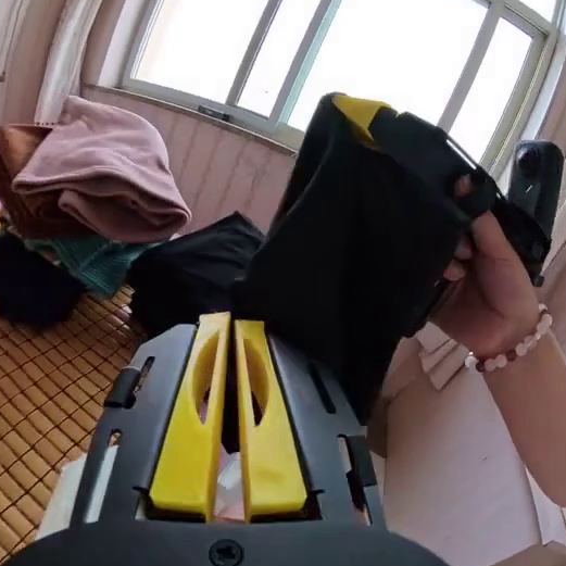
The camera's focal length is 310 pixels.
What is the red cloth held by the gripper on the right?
The cloth held by the gripper on the right is black, not red, and looks like a garment.
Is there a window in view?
Yes, there is a window at the top of the photo.
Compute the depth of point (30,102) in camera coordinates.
59.9 inches
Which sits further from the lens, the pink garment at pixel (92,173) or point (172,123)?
point (172,123)
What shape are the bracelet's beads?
Round
